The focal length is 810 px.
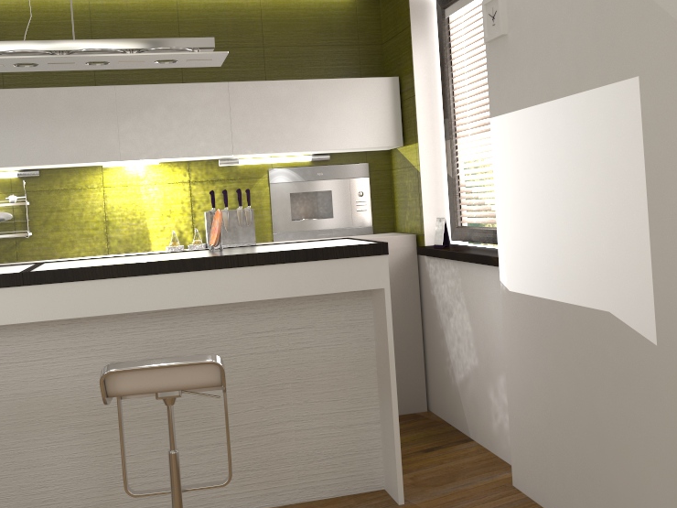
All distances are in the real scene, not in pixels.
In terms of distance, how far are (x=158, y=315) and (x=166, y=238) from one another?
1638 millimetres

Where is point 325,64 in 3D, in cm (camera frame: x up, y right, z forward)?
(123, -9, 521)

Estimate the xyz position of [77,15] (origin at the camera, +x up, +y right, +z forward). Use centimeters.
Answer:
(144, -157, 483)

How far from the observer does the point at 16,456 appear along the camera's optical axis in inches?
132

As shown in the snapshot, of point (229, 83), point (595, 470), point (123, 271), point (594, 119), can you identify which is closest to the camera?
point (594, 119)

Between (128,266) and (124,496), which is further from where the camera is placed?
(124,496)

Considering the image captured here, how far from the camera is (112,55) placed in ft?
10.9

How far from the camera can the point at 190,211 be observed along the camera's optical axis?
199 inches

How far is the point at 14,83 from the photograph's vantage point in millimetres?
4760

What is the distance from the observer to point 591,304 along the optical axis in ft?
9.51

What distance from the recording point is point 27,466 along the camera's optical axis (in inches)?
132

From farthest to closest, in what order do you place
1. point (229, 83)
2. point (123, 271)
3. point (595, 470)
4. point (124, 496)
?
point (229, 83), point (124, 496), point (123, 271), point (595, 470)

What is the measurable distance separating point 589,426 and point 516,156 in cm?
111

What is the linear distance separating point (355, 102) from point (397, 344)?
1.49 m

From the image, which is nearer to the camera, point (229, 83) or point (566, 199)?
point (566, 199)

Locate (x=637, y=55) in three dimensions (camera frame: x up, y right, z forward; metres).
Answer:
(0.62, 0.93, 2.50)

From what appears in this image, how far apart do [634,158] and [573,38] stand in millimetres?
549

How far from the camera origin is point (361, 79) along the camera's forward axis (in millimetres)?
4930

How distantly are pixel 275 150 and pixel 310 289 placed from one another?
5.38 ft

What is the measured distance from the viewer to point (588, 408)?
9.78ft

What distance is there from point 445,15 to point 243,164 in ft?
5.02

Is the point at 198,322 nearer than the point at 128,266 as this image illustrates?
No

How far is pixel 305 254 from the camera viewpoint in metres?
3.38
